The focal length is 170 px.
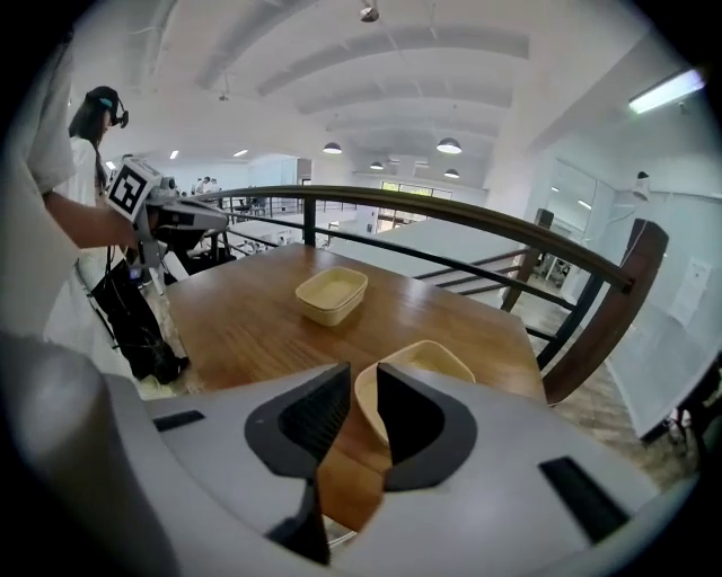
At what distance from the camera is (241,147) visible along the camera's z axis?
363.3 centimetres

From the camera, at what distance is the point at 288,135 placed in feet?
12.905

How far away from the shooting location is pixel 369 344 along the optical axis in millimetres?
317

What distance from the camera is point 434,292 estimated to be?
1.721 ft

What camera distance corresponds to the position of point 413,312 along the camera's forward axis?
0.422m

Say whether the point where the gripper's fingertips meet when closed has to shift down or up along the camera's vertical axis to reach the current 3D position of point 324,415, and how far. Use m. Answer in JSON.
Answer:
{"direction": "down", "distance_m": 0.018}

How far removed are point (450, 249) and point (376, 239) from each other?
5.278 feet

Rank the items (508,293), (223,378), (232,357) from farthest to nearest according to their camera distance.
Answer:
(508,293) > (232,357) > (223,378)

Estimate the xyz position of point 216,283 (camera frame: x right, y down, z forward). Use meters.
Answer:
(-0.449, 0.005, 0.425)

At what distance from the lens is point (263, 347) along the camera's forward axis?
0.273 meters

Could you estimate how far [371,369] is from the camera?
0.226m

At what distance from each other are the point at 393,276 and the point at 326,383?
1.760 ft

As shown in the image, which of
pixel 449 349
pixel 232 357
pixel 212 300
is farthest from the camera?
pixel 212 300

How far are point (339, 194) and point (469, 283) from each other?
2.008 m

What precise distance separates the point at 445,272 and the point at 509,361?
6.531 ft

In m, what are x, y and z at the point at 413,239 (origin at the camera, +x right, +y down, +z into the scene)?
(0.672, -0.570, 2.201)

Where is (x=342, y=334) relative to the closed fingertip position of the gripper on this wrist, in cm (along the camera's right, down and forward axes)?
(-3.5, 5.2, 22.6)

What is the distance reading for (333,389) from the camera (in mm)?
84

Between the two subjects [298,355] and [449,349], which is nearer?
[298,355]

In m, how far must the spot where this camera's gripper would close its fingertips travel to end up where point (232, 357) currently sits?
0.270

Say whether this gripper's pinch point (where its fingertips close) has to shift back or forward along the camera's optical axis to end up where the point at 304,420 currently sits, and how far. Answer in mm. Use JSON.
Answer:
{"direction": "back", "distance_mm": 43}

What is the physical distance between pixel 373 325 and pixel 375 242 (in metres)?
0.517

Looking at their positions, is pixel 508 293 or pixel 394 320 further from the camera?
pixel 508 293

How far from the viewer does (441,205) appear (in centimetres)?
56.7

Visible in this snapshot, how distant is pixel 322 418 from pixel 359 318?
30.7 centimetres

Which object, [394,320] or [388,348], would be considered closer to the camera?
[388,348]

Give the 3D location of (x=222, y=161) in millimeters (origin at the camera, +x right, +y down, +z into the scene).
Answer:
(-4466, -3829, 3803)
